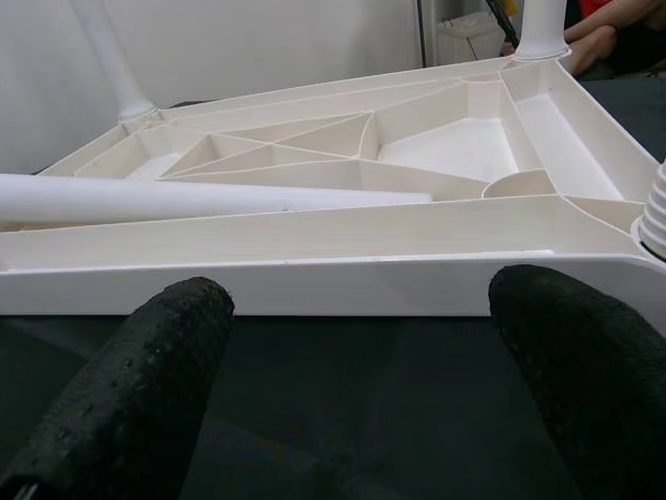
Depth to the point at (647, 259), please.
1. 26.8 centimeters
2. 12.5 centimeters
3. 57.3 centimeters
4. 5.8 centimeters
2.
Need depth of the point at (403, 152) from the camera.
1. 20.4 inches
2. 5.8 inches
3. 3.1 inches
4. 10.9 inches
4.
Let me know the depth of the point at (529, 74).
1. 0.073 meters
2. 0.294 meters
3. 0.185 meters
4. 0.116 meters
2.
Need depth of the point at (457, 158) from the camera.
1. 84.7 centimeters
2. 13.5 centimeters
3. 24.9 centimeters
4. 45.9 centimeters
3.
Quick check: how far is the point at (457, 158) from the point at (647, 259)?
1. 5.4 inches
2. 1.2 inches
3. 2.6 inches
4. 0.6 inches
1.
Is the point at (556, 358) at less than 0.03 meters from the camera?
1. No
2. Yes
1.
